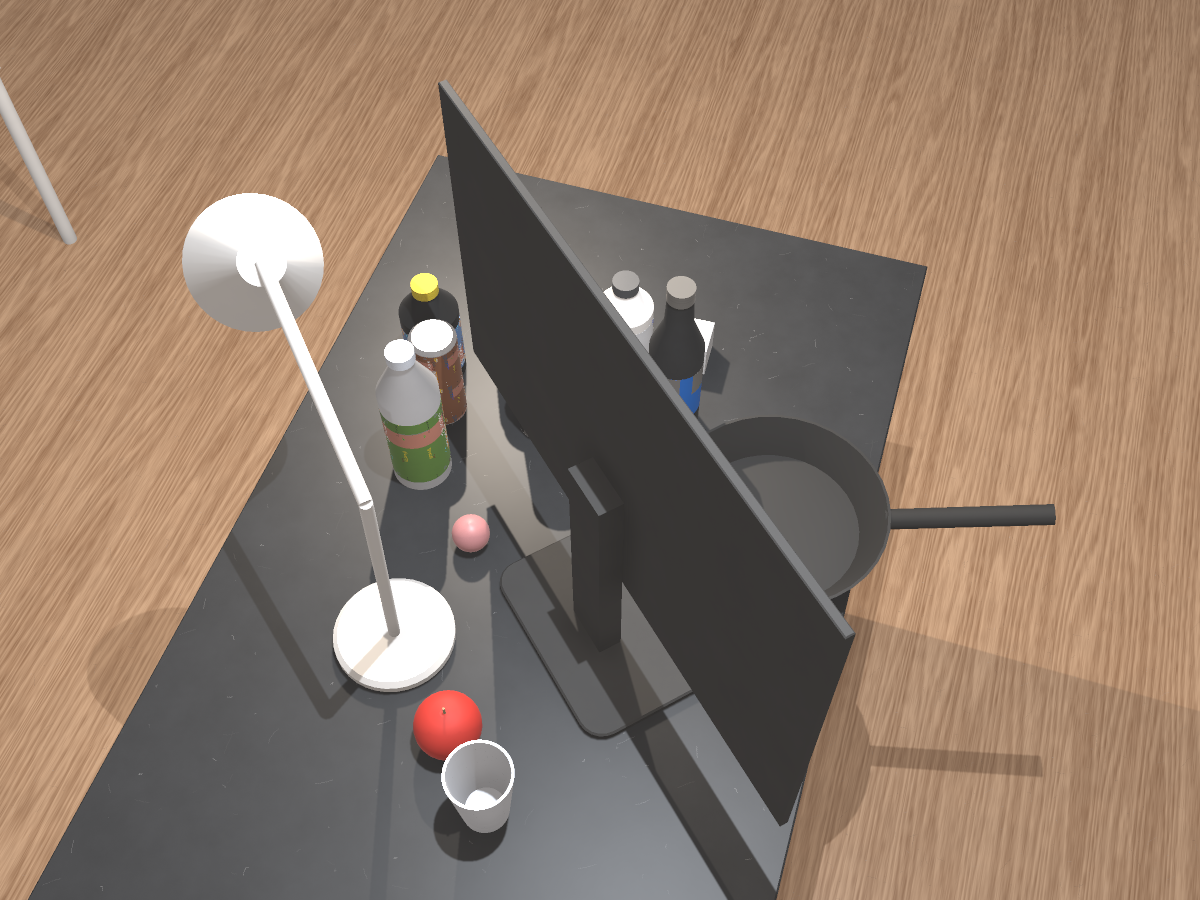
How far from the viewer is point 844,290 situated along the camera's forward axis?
5.324 feet

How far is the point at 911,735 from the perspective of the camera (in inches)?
83.76

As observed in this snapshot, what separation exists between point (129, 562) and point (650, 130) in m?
1.444

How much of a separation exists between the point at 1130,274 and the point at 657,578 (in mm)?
1920

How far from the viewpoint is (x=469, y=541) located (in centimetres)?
138.7

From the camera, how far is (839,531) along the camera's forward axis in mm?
1425

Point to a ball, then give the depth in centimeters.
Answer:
(470, 533), 138.6 centimeters

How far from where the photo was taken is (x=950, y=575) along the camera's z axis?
7.518 feet

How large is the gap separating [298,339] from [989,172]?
85.07 inches

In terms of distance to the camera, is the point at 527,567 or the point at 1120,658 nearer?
the point at 527,567

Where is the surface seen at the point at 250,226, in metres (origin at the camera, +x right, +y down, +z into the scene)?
(-0.287, -0.183, 1.076)

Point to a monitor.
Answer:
[635,505]

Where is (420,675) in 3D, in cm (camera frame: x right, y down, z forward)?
(-18.1, 22.7, 131.8)

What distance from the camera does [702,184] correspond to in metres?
2.825

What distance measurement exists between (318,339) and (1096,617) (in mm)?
1533

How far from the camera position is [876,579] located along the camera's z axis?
2.287 meters

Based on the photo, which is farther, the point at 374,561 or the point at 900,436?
the point at 900,436

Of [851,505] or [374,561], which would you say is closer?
[374,561]

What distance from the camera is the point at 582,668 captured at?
1.329 m
